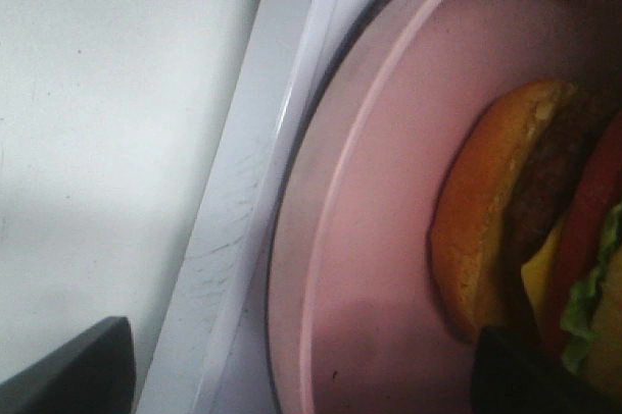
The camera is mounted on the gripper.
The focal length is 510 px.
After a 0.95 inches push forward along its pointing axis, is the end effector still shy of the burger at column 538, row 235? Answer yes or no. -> Yes.
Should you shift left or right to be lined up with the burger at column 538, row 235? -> Right.
